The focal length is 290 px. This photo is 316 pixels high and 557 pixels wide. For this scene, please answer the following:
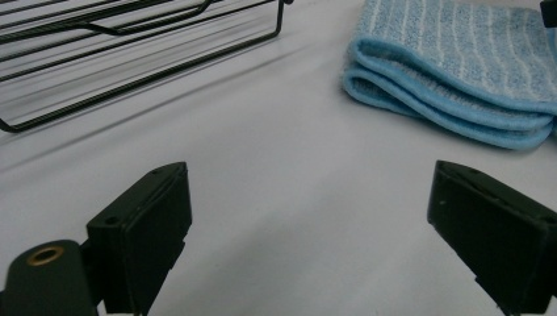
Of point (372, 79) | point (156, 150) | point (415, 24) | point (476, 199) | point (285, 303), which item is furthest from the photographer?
point (415, 24)

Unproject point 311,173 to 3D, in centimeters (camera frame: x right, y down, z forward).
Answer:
(1.9, 0.8, 16.4)

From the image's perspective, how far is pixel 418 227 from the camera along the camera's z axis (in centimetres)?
14.8

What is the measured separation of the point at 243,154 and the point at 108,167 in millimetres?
76

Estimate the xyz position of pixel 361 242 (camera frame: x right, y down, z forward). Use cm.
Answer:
(4.1, 4.2, 14.1)

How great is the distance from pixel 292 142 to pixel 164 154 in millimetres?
76

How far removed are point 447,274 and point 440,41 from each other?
162mm

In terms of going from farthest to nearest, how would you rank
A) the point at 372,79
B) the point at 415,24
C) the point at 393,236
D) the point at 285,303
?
the point at 415,24 > the point at 372,79 > the point at 393,236 > the point at 285,303

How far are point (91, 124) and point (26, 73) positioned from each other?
7.5 centimetres

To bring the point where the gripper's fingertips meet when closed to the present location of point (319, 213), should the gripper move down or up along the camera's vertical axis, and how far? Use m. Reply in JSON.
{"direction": "down", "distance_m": 0.022}

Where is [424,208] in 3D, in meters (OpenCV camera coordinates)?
(0.079, 0.027, 0.154)

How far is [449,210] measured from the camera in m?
0.082

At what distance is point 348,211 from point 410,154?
0.059 meters

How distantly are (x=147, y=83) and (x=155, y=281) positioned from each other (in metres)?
0.166

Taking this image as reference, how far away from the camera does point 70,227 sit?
13.8 centimetres

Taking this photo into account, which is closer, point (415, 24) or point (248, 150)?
point (248, 150)

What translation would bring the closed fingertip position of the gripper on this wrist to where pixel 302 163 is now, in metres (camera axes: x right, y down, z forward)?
(0.004, -0.004, 0.054)

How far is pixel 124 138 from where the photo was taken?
17.1 cm

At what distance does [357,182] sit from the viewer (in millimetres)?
162

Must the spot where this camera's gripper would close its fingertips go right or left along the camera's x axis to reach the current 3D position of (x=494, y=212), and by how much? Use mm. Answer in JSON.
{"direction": "right", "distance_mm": 43}

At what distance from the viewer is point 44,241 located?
0.437 ft

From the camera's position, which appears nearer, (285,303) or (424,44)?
(285,303)

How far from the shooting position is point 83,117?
0.179 meters

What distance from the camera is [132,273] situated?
0.061m

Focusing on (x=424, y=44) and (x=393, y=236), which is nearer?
(x=393, y=236)

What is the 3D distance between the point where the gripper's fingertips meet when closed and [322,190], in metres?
0.048

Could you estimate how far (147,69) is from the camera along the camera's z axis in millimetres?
210
